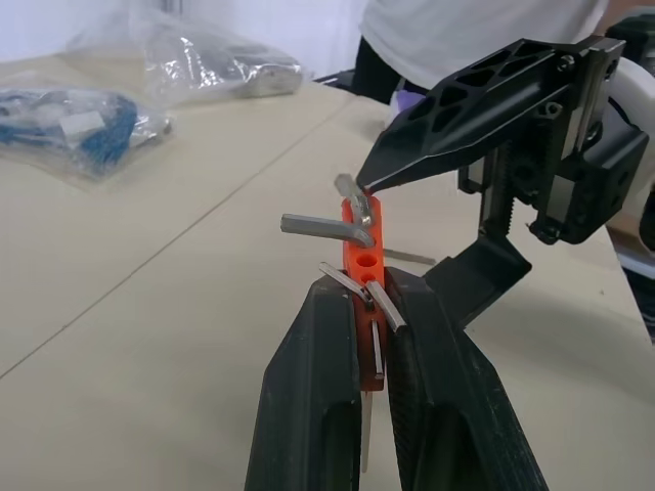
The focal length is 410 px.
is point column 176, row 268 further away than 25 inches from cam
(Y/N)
N
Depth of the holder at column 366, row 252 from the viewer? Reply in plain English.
From where the picture was taken, the holder at column 366, row 252 is about 3.8 inches away.
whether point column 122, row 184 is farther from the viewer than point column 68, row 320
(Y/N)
Y
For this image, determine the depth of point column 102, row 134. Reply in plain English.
The estimated depth of point column 102, row 134 from the camera is 14.5 inches.
